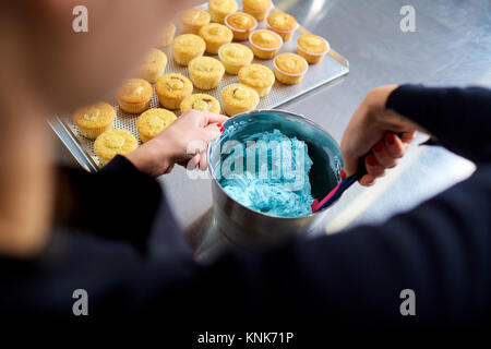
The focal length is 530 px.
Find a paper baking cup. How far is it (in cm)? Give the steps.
Location: (291, 73)
Edge pixels: (274, 65), (308, 70)
Size in pixels = √((308 − 274)² + (70 − 65)²) = 34 px
Actual size ≈ 6.2 cm
Depth = focal length × actual size / size in pixels = 530 × 6.2 / 34 = 96.6 cm
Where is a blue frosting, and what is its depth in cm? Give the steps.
Location: (270, 175)
Edge pixels: (223, 154), (312, 199)
Size in pixels = √((312 − 223)² + (199 − 154)²) = 100 px
Actual size ≈ 14.5 cm
Depth = focal length × actual size / size in pixels = 530 × 14.5 / 100 = 76.8 cm
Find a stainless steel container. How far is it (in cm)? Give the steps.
Location: (319, 177)
Edge pixels: (231, 239), (310, 121)
Size in pixels = √((310 − 231)² + (239 − 121)²) = 142 px
Actual size ≈ 19.7 cm
Depth = focal length × actual size / size in pixels = 530 × 19.7 / 142 = 73.5 cm
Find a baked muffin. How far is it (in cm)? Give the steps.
Location: (114, 144)
Edge pixels: (94, 151), (134, 137)
Size in pixels = √((134 − 94)² + (151 − 137)²) = 42 px
Actual size ≈ 6.8 cm
Depth = focal length × actual size / size in pixels = 530 × 6.8 / 42 = 85.8 cm
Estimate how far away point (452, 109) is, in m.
0.566
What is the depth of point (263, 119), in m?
0.756
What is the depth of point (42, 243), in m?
0.444
